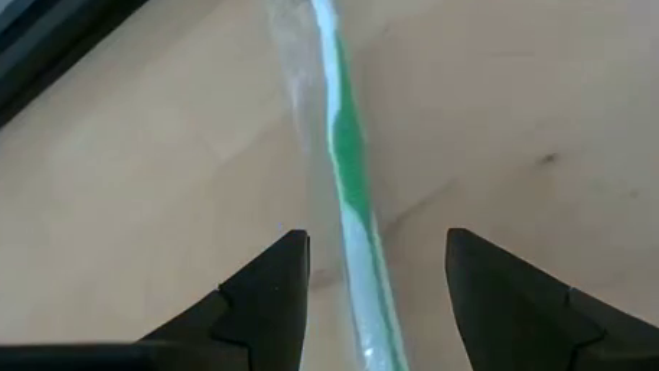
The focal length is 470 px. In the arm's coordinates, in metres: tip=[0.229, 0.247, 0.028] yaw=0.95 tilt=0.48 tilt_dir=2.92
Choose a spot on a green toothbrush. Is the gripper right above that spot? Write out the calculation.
Green toothbrush: at (335, 116)
Spot straight below the gripper: (387, 235)
Offset right in the picture: about -0.015 m
Offset up in the picture: about 0.036 m
Picture right, in the arm's axes = (cos(yaw), sin(yaw)) = (cos(0.95), sin(0.95)) = (0.582, 0.813)
Picture up, in the arm's axes = (-sin(yaw), cos(yaw)) = (-0.813, 0.582)
Move = offset right * picture right + offset up * picture up = -0.015 * (0.582, 0.813) + 0.036 * (-0.813, 0.582) = (-0.038, 0.009) m
New position = tip + move = (0.229, 0.247) + (-0.038, 0.009) = (0.191, 0.256) m
Distance to move = sqrt((-0.038)^2 + 0.009^2) = 0.039 m
Lined up (within 0.02 m)? 0.039 >= 0.02, so no
